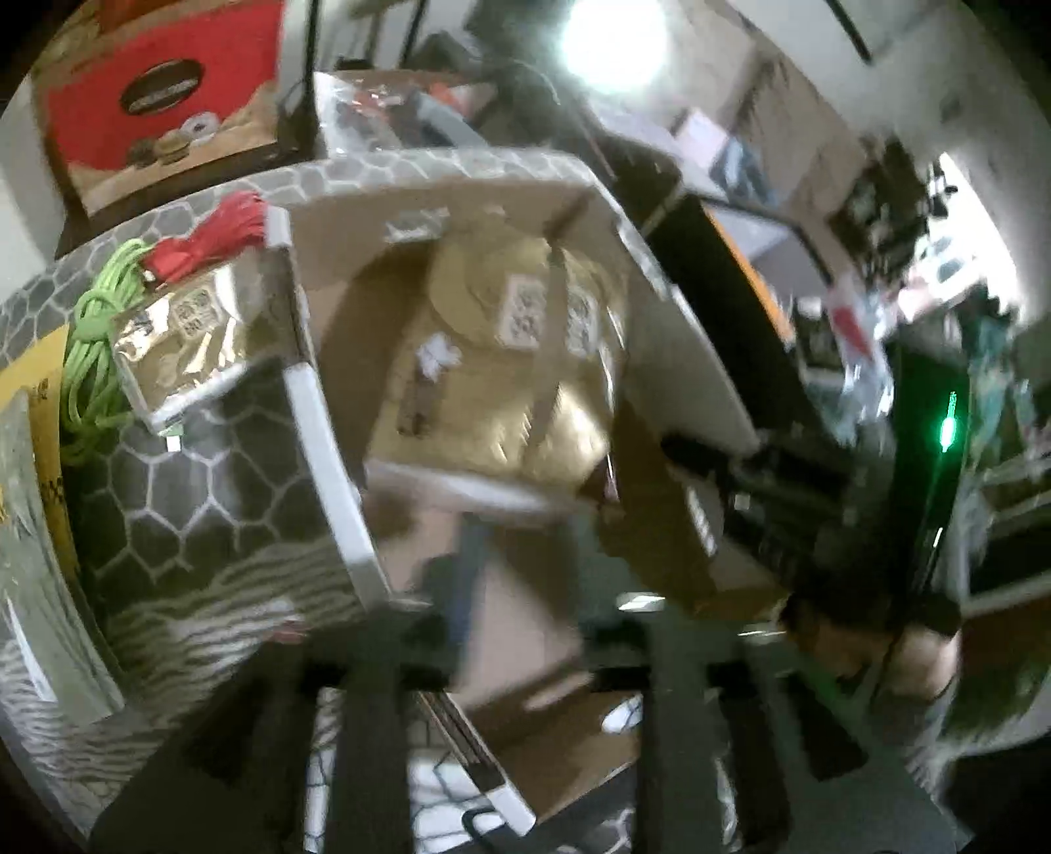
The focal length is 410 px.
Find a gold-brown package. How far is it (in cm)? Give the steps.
Position in the image: (501, 381)
Opposite edges: (402, 344), (616, 379)
Span in the image = sqrt((616 - 402)^2 + (379 - 344)^2) = 217 px
Physical span ≈ 7.8 cm
Distance from the camera = focal length * physical span / span in the image = 410 * 7.8 / 217 = 14.7 cm
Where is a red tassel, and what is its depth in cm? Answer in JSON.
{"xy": [235, 226], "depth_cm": 14.8}
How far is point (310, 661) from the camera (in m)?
0.062
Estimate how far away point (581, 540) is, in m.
0.104
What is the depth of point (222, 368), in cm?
13.1
